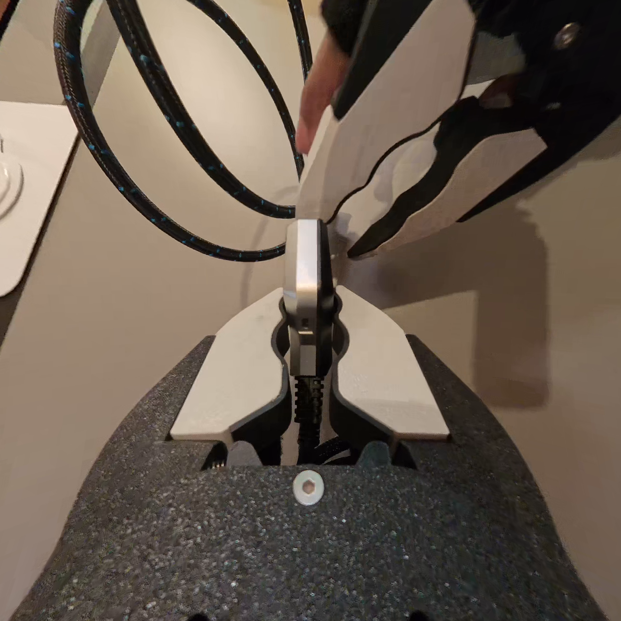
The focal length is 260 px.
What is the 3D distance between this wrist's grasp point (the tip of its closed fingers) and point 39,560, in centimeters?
32.6

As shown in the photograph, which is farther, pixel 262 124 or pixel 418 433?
pixel 262 124

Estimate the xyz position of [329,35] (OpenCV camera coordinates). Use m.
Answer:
(0.007, -0.095, 0.090)

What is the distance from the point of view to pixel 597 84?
83 mm

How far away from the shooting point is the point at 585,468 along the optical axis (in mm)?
168

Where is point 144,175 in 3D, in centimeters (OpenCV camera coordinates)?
(-17.1, -13.9, 26.9)

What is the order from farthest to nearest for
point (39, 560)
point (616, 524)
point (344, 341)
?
1. point (39, 560)
2. point (616, 524)
3. point (344, 341)

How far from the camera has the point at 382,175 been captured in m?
0.225

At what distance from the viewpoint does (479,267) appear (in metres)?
0.199

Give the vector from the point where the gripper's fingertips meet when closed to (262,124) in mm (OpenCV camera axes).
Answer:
(-46, -173, 111)

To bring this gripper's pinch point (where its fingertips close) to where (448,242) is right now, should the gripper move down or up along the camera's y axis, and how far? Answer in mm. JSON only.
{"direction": "up", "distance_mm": 44}

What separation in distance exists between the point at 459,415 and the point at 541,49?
109 mm

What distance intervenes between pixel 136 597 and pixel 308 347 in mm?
83

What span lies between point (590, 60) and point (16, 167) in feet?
1.543

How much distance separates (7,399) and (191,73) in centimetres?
38.0

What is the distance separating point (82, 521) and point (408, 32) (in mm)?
138

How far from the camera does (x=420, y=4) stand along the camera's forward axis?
6.8 centimetres

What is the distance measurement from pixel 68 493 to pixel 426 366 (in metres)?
0.317

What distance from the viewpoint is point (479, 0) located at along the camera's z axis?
0.069m

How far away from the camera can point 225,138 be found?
0.259 meters

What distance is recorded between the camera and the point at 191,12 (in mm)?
296

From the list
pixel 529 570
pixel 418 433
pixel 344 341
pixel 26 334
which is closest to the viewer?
pixel 529 570

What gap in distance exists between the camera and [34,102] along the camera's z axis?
31.4 cm

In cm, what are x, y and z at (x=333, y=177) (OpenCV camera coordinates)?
(0.9, -5.3, 10.5)

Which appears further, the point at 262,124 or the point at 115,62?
the point at 115,62

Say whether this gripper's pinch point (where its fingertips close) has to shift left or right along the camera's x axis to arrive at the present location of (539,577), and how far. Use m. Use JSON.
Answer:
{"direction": "right", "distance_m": 0.036}

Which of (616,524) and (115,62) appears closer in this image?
(616,524)
